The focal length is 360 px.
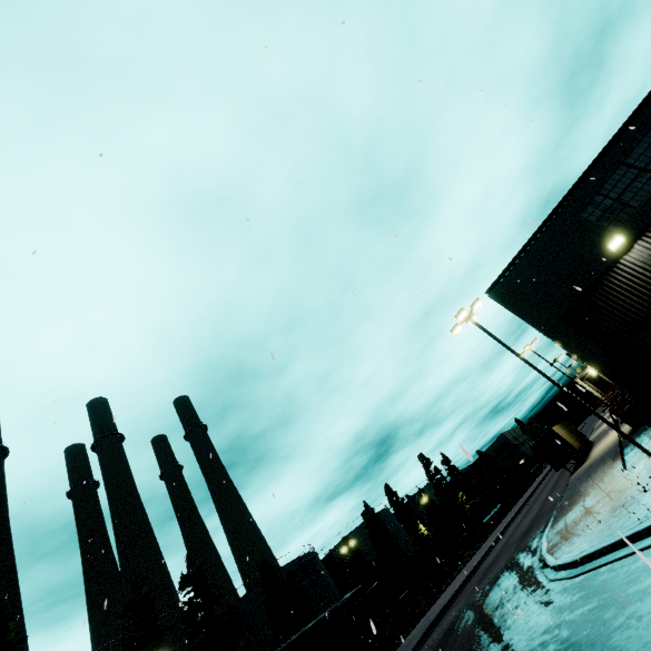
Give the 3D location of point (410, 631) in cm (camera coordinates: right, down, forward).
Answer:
(751, 2665, 3144)

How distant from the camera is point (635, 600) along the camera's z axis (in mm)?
7310

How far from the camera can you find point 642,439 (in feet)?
66.1

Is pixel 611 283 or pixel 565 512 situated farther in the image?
pixel 565 512

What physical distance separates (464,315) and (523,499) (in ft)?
172

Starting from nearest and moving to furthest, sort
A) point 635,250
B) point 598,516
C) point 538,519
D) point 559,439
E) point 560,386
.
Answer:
point 635,250 < point 598,516 < point 560,386 < point 538,519 < point 559,439

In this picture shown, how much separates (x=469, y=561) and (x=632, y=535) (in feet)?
138

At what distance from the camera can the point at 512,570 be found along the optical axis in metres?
19.5

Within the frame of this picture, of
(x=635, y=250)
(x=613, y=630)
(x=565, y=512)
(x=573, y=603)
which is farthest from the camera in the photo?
(x=565, y=512)

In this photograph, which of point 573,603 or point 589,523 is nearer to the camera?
point 573,603

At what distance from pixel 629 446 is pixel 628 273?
1579 centimetres

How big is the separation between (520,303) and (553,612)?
975 cm

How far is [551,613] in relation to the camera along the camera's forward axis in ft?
33.9

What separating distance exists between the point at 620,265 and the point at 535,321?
315 centimetres

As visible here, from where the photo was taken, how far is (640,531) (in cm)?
914

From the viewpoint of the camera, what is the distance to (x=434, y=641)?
67.7 ft

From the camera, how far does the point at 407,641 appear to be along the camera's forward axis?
86.9 ft

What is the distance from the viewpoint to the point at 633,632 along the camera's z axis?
256 inches

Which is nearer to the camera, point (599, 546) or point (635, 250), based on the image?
point (599, 546)

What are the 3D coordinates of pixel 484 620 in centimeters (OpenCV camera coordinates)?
(708, 1298, 1581)

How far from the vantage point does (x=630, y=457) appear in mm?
18579

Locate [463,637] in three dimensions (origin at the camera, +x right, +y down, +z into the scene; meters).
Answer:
(6.34, 14.15, 16.34)

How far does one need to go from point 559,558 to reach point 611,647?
7.66 meters
